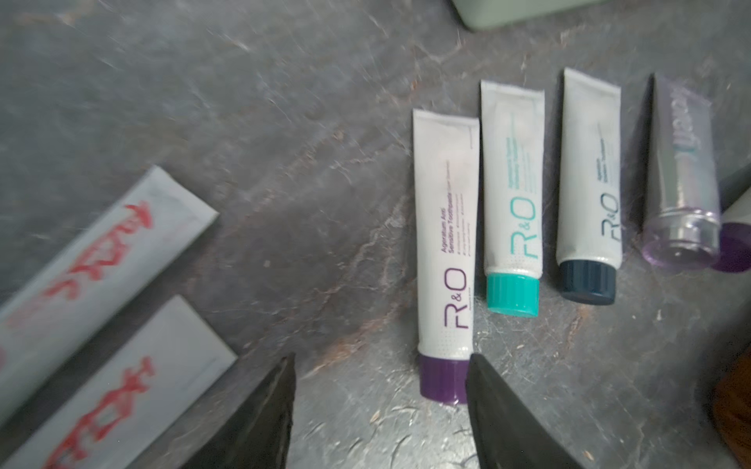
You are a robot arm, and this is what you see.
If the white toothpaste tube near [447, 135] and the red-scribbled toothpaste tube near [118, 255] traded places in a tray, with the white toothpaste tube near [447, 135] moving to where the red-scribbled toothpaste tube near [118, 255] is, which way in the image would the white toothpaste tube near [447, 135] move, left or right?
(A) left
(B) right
A
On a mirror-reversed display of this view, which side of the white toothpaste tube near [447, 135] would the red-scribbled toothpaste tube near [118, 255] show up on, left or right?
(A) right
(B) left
A
